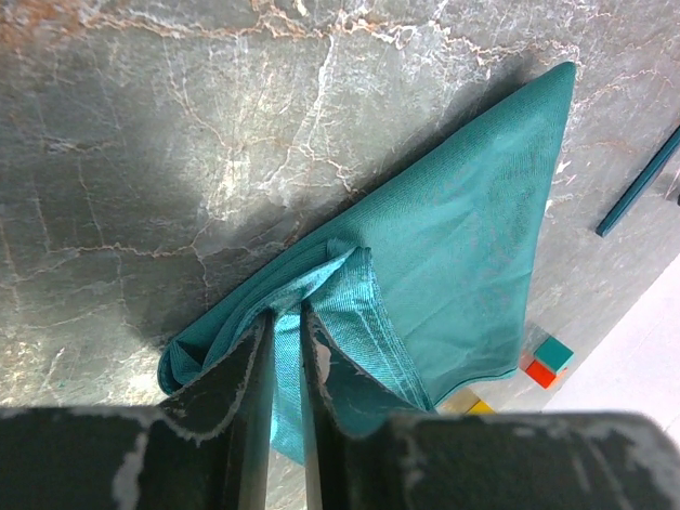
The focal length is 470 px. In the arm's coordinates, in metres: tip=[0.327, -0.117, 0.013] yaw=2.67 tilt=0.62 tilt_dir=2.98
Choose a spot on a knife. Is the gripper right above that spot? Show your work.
Knife: at (663, 162)
Spot straight below the gripper: (271, 306)
Error right in the image ≈ 0.308 m
Error up in the image ≈ -0.040 m, after correcting for the viewing angle (in raw pixels, the point is above the landing spot)
Image right, in the arm's axes = (cos(yaw), sin(yaw)) = (cos(2.67), sin(2.67)) = (-0.891, 0.454)
Image up, in the arm's axes = (-sin(yaw), cos(yaw)) = (-0.454, -0.891)
Move = error right × image right + error up × image up = 0.308 × (-0.891, 0.454) + (-0.040) × (-0.454, -0.891) = (-0.256, 0.175) m
Target = tip + move = (0.327, -0.117) + (-0.256, 0.175) = (0.071, 0.058) m
Length of the move = √((-0.256)² + 0.175²) = 0.310 m
Lined up (within 0.02 m)? 0.310 ≥ 0.02, so no
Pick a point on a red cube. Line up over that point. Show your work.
Red cube: at (538, 374)
Spot straight below the gripper: (271, 306)
Error right in the image ≈ 0.315 m
Error up in the image ≈ -0.285 m
Image right, in the arm's axes = (cos(yaw), sin(yaw)) = (cos(2.67), sin(2.67)) = (-0.891, 0.454)
Image up, in the arm's axes = (-sin(yaw), cos(yaw)) = (-0.454, -0.891)
Move = error right × image right + error up × image up = 0.315 × (-0.891, 0.454) + (-0.285) × (-0.454, -0.891) = (-0.151, 0.397) m
Target = tip + move = (0.327, -0.117) + (-0.151, 0.397) = (0.176, 0.280) m
Length of the move = √((-0.151)² + 0.397²) = 0.425 m
Already lined up (within 0.02 m)? 0.425 ≥ 0.02, so no
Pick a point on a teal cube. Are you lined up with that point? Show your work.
Teal cube: at (556, 351)
Spot straight below the gripper: (271, 306)
Error right in the image ≈ 0.316 m
Error up in the image ≈ -0.245 m
Image right, in the arm's axes = (cos(yaw), sin(yaw)) = (cos(2.67), sin(2.67)) = (-0.891, 0.454)
Image up, in the arm's axes = (-sin(yaw), cos(yaw)) = (-0.454, -0.891)
Move = error right × image right + error up × image up = 0.316 × (-0.891, 0.454) + (-0.245) × (-0.454, -0.891) = (-0.170, 0.362) m
Target = tip + move = (0.327, -0.117) + (-0.170, 0.362) = (0.157, 0.245) m
Length of the move = √((-0.170)² + 0.362²) = 0.400 m
Lined up (within 0.02 m)? 0.400 ≥ 0.02, so no
